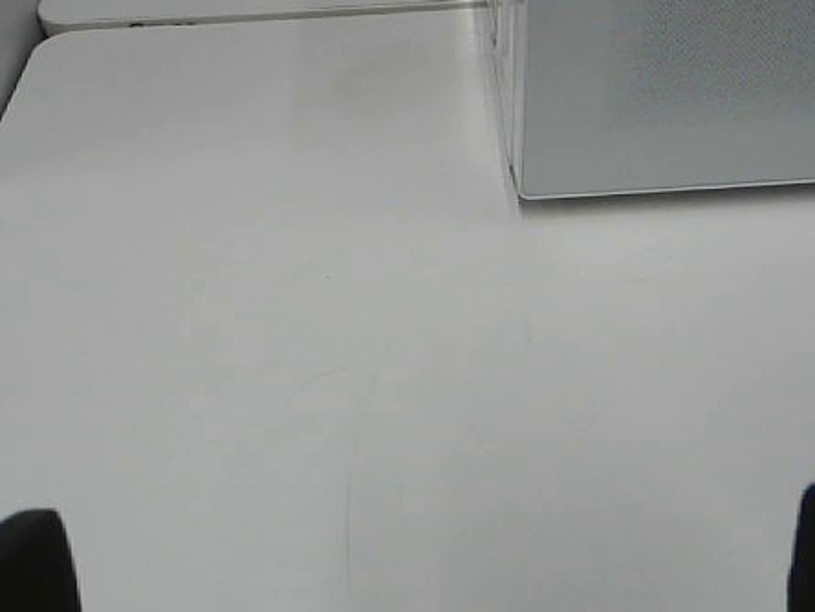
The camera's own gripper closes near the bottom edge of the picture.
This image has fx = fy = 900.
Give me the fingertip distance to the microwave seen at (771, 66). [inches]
16.7
